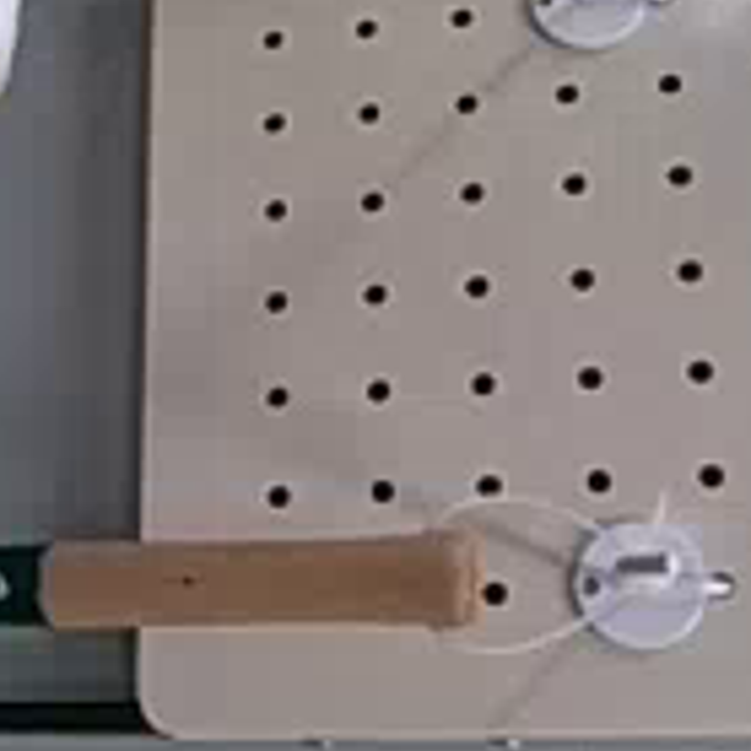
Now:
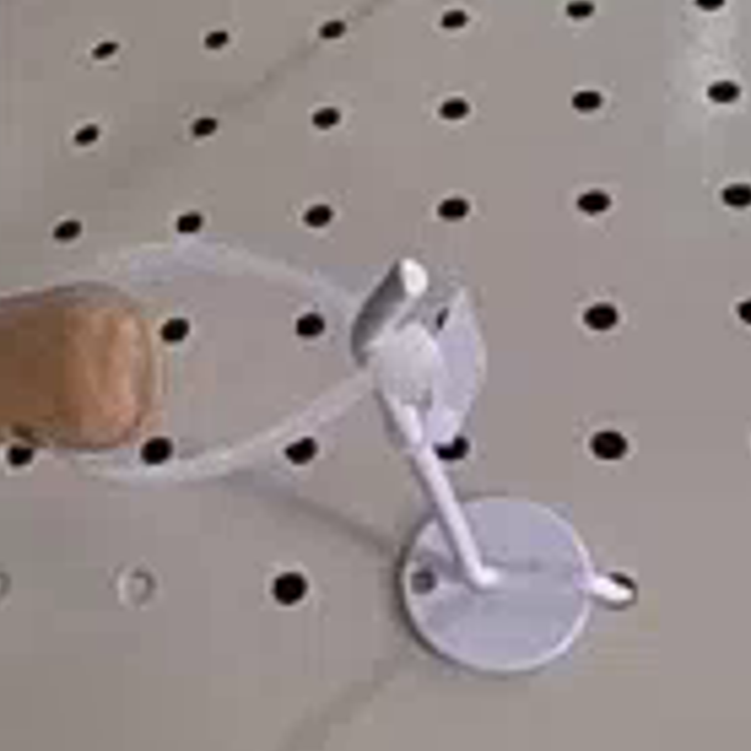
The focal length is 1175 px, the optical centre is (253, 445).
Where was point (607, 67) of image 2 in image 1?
[694, 142]
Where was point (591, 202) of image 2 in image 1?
[688, 271]
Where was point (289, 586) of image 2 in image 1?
[494, 592]
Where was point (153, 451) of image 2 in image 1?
[378, 491]
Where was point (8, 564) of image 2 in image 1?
hidden
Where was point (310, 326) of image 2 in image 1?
[483, 386]
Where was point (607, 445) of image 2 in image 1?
[710, 476]
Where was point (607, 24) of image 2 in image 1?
[692, 99]
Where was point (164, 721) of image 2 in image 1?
[420, 692]
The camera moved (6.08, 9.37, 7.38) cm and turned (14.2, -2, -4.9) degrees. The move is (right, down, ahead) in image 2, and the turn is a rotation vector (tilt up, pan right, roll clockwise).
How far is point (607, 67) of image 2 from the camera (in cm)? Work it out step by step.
Same point in image 1: (694, 142)
Lens distortion: small
Without the rotation = (694, 142) rotated by (-14.2, 2, 4.9) degrees = (740, 477)
Parallax in y = 477 - 67 = 410 px
Pixels from centre = 477 - 445 = 32 px
Depth = (focal length * move down - pixels from centre * move ahead) / parallax = (1175 * 9.37 - 32 * 7.38) / 410 = (11009.75 - 236.16) / 410 = 10773.59 / 410 = 26.3 cm
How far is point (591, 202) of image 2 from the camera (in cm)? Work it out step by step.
Same point in image 1: (688, 271)
Lens distortion: small
Without the rotation = (688, 271) rotated by (-14.2, 2, 4.9) degrees = (735, 603)
Parallax in y = 603 - 202 = 401 px
Pixels from centre = 603 - 445 = 158 px
Depth = (focal length * move down - pixels from centre * move ahead) / parallax = (1175 * 9.37 - 158 * 7.38) / 401 = (11009.75 - 1166.04) / 401 = 9843.71 / 401 = 24.5 cm
